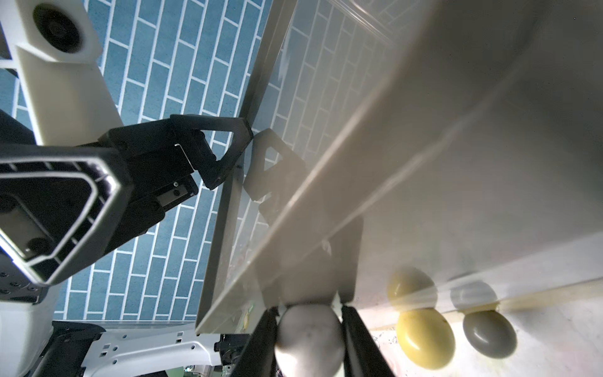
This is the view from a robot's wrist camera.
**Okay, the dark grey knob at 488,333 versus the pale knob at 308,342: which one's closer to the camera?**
the pale knob

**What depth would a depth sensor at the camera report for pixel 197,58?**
521 mm

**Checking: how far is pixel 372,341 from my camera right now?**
73 mm

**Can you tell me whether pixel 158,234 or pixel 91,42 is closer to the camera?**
pixel 91,42

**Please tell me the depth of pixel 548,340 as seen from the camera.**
145 mm

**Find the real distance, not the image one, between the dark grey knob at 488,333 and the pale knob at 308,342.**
139 mm

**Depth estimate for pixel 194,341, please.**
351 mm

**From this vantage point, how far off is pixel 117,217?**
99 mm

